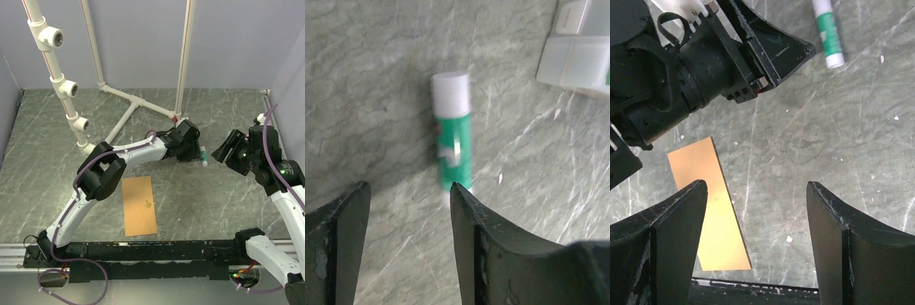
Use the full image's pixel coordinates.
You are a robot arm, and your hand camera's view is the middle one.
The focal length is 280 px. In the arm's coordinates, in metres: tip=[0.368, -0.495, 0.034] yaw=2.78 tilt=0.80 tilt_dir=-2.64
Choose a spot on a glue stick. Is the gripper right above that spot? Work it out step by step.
Glue stick: pixel (452, 140)
Going straight down, the gripper lands at: (395, 176)
Offset right in the image ≈ 0.028 m
Offset up in the image ≈ 0.022 m
Image right, in the arm's axes = (cos(yaw), sin(yaw)) = (cos(2.78), sin(2.78)) = (-0.935, 0.354)
Image up, in the arm's axes = (-sin(yaw), cos(yaw)) = (-0.354, -0.935)
Move = offset right * image right + offset up * image up = 0.028 * (-0.935, 0.354) + 0.022 * (-0.354, -0.935) = (-0.034, -0.011) m
Target = tip + move = (0.368, -0.495) + (-0.034, -0.011) = (0.334, -0.506) m
Distance to move = sqrt((-0.034)^2 + (-0.011)^2) = 0.036 m
Lined up (within 0.02 m)? 0.036 >= 0.02, so no
